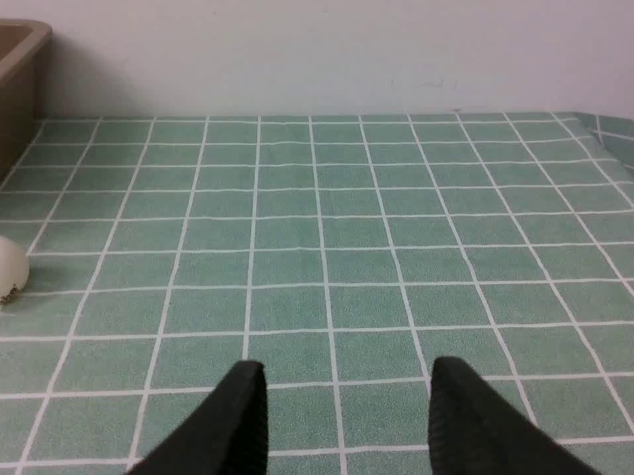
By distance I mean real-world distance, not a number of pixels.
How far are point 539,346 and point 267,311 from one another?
0.508ft

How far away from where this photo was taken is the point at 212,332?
0.337m

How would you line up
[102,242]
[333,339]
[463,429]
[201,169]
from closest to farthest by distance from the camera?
[463,429], [333,339], [102,242], [201,169]

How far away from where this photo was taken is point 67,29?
526 millimetres

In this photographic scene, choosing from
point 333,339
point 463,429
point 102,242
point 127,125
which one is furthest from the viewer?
point 127,125

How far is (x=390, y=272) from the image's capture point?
38.4cm

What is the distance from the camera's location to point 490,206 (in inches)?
17.84

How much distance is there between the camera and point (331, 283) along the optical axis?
0.374 metres

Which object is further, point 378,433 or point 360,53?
point 360,53

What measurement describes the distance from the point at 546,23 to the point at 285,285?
0.364m

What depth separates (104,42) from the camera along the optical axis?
0.534m

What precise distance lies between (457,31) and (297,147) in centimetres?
18.1

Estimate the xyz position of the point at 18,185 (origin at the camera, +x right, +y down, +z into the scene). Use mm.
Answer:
(-227, -39, 466)

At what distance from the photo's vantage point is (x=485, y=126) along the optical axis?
568 mm

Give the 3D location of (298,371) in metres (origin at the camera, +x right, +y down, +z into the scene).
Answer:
(-0.010, 0.071, 0.313)

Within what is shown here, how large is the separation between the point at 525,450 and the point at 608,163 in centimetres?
49.2

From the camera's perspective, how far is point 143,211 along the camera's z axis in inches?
17.28

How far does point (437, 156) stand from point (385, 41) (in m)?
0.120

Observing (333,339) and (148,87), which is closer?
(333,339)

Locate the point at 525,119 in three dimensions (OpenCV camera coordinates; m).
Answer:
(0.203, -0.116, 0.583)

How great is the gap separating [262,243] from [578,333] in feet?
0.673

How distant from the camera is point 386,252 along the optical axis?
1.318ft
